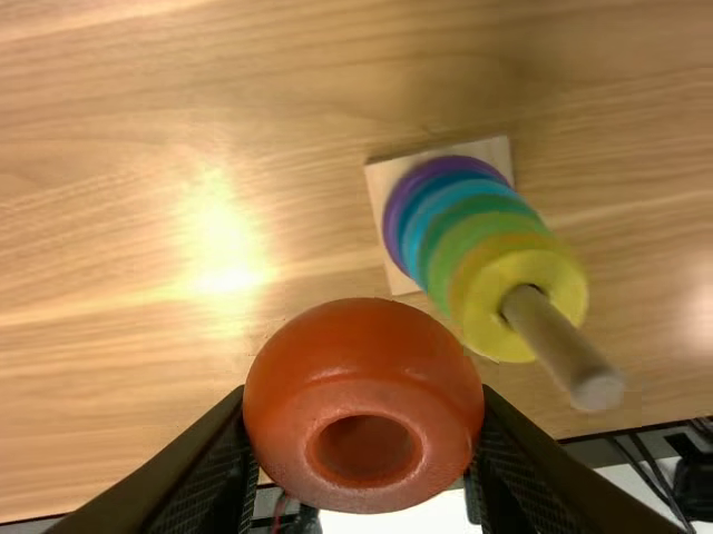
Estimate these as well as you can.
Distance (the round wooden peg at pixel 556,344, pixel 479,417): 5.2 cm
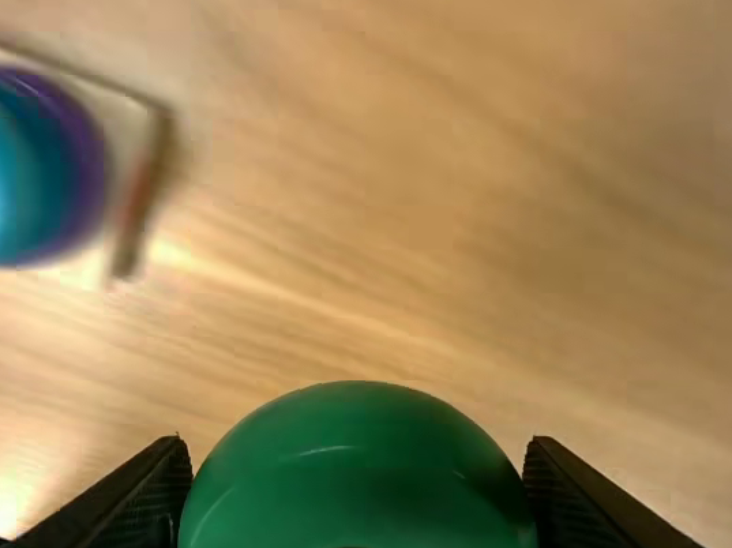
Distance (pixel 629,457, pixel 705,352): 6.6 cm
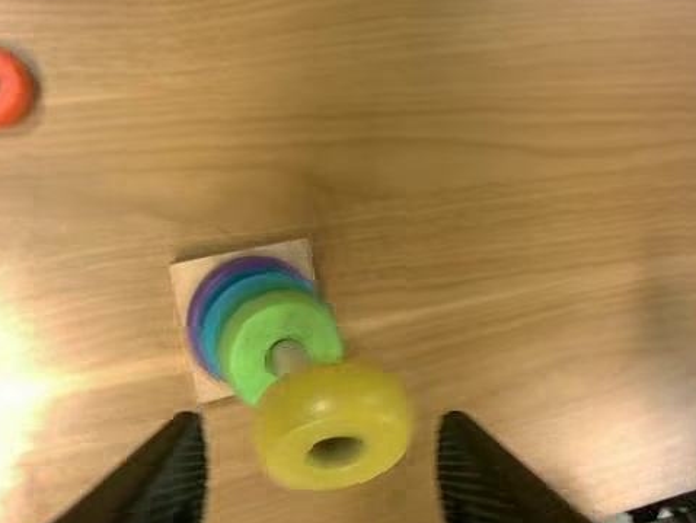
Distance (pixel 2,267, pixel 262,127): 17.2 cm
